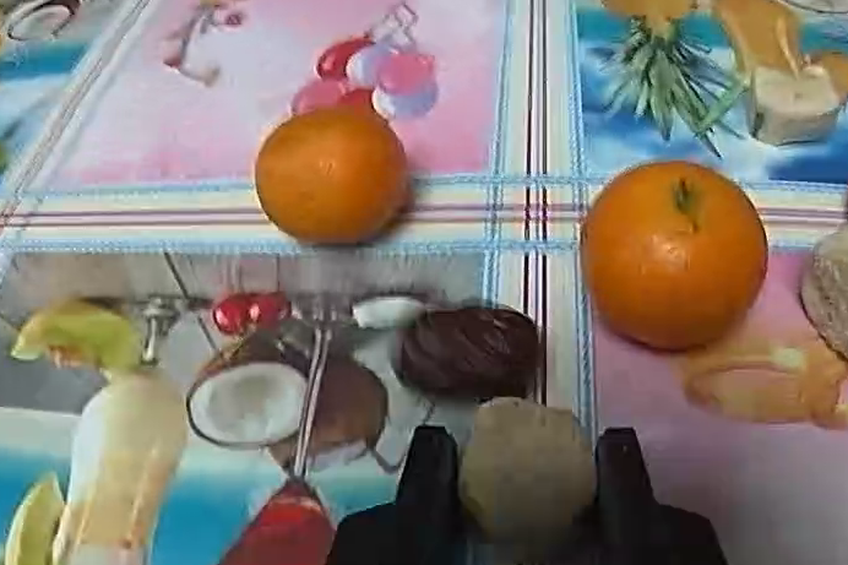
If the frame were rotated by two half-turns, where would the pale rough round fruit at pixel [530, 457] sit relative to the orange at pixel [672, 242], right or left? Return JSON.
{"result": "left"}

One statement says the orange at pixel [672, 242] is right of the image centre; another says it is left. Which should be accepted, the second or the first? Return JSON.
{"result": "the first"}

